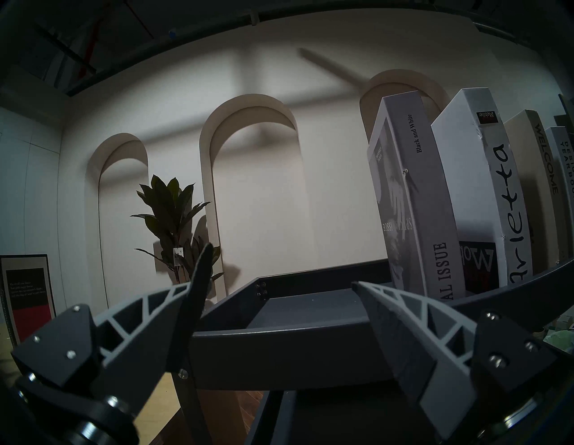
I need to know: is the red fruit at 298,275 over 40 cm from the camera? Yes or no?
Not in the image.
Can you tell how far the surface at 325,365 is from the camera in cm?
17.7 cm.
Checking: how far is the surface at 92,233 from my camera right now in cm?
187.0 cm.
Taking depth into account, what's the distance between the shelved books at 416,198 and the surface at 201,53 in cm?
238.4 cm.
